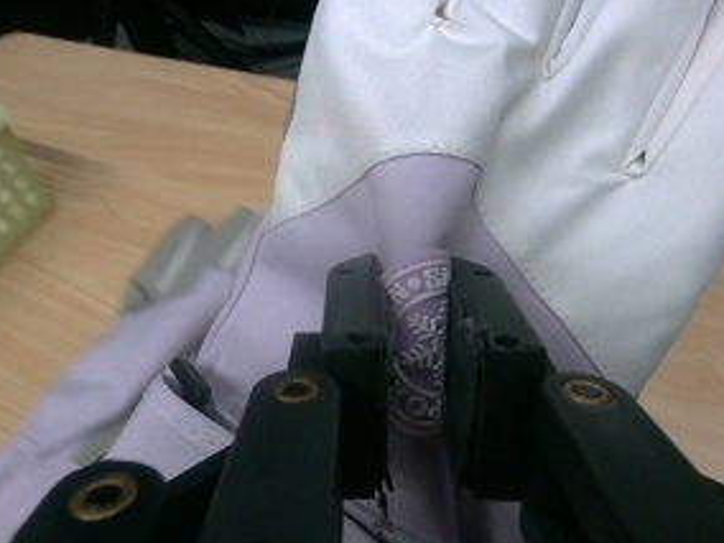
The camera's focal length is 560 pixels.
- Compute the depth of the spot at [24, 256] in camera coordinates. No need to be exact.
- 40 cm from the camera.
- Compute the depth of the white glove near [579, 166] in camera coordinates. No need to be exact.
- 11 cm from the camera.
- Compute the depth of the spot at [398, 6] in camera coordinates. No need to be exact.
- 10 cm from the camera.
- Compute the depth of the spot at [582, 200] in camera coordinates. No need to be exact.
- 11 cm from the camera.
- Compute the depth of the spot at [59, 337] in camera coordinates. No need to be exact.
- 35 cm from the camera.
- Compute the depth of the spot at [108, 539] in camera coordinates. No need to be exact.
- 5 cm from the camera.
